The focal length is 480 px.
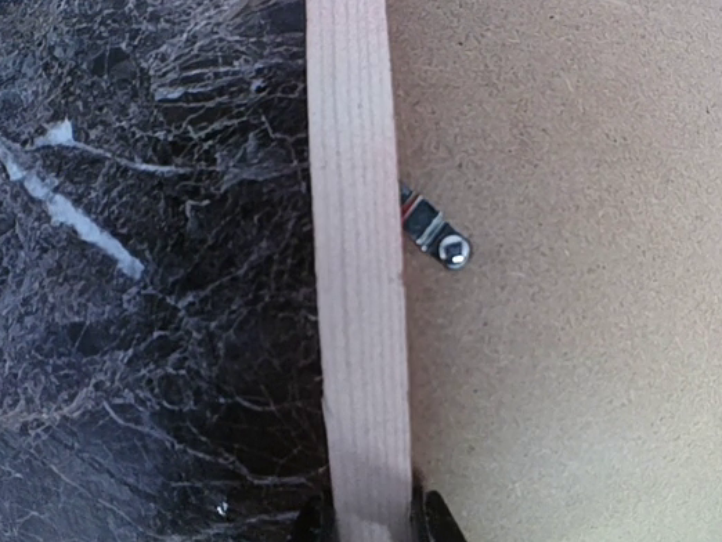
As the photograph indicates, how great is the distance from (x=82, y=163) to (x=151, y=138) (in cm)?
1.9

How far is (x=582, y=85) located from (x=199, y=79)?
89mm

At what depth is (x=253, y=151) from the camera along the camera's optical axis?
0.100 m

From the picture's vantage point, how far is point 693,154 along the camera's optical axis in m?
0.099

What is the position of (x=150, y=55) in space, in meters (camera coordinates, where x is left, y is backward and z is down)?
(0.050, -0.097, -0.051)

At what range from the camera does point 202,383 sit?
0.336 feet

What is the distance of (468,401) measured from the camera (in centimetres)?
10.0

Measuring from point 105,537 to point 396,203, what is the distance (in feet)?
0.379

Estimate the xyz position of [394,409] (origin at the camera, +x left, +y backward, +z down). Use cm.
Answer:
(-0.6, -8.7, 2.6)

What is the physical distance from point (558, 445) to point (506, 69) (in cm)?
8.8

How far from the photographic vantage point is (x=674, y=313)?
10.2 centimetres

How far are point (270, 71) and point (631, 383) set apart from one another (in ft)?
0.374

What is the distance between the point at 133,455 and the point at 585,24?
0.153m

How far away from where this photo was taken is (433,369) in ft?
0.326

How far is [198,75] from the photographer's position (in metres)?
0.099

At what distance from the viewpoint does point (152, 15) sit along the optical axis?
97 millimetres

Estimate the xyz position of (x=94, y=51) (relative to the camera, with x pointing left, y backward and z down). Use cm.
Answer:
(6.6, -9.6, -5.4)

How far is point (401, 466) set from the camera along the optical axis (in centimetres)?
8.7
